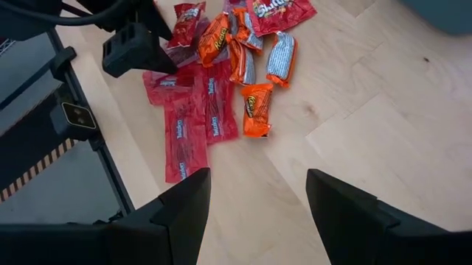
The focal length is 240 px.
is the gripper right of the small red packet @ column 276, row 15 No.
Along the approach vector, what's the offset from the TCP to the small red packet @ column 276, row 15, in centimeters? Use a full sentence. Ignoring sideways offset, the small red packet @ column 276, row 15 is ahead of the fingertips along the gripper's axis by 24.2 centimeters.
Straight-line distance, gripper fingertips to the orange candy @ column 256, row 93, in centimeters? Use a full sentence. The orange candy @ column 256, row 93 lies roughly 19.2 centimeters from the fingertips.
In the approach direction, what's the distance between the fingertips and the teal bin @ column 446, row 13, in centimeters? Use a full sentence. Looking down the gripper's axis, the fingertips are behind the teal bin @ column 446, row 13 by 16.5 centimeters.
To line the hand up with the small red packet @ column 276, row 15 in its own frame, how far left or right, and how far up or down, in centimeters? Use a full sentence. The sideways and vertical offset from the gripper's axis to the small red packet @ column 276, row 15 is 3.9 centimeters to the right and 9.1 centimeters up.
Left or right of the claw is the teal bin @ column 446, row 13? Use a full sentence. For alignment with the teal bin @ column 446, row 13, the direction of travel is right.
